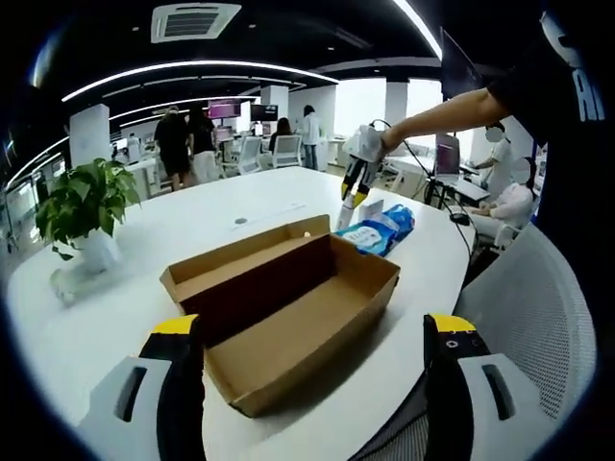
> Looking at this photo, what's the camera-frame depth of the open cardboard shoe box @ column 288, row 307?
I'd say 0.33 m.
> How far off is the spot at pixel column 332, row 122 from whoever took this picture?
It's 5.59 m away.
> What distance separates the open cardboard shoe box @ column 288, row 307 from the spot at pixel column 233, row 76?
Roughly 6.25 m.
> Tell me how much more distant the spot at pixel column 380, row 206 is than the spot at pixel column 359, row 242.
About 0.18 m.
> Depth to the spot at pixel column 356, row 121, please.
5.10 m or so.
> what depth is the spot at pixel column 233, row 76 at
Approximately 4.16 m.
